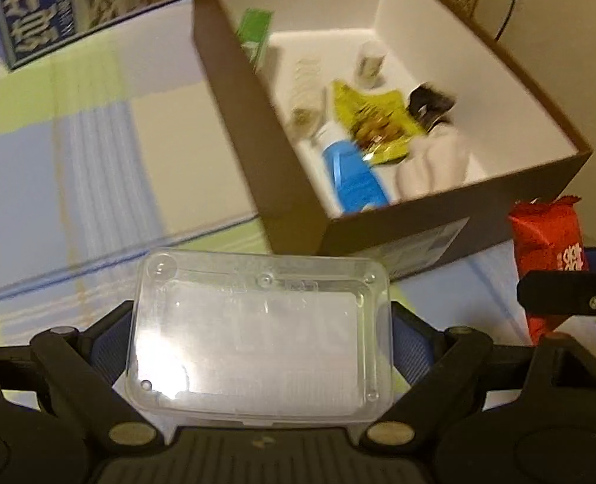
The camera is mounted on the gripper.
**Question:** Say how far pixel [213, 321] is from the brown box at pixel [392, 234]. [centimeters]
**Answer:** 15.2 cm.

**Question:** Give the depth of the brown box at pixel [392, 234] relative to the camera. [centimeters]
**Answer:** 25.5 cm.

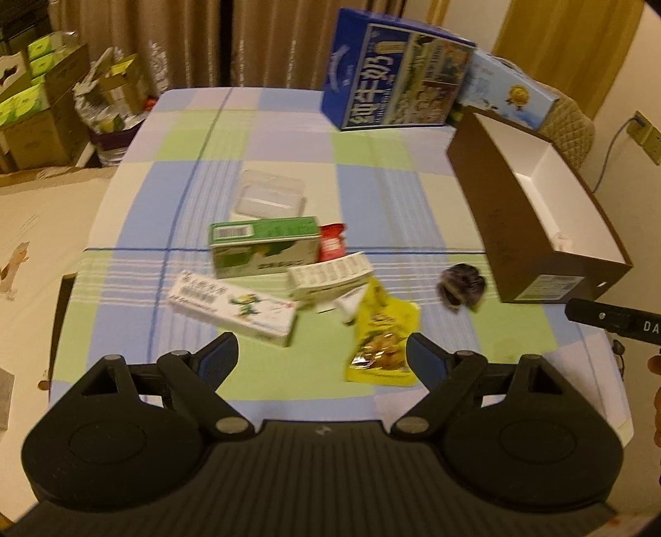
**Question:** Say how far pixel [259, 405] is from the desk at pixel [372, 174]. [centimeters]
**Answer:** 37.7 cm.

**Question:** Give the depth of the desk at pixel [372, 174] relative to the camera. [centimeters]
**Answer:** 47.9 cm.

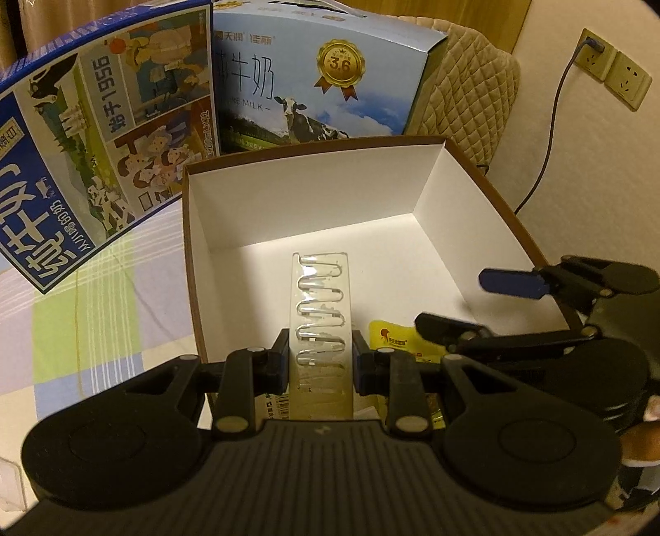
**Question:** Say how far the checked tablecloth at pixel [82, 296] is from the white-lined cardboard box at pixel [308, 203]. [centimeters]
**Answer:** 26.2 cm.

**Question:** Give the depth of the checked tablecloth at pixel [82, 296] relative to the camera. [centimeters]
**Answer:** 25.3 cm.

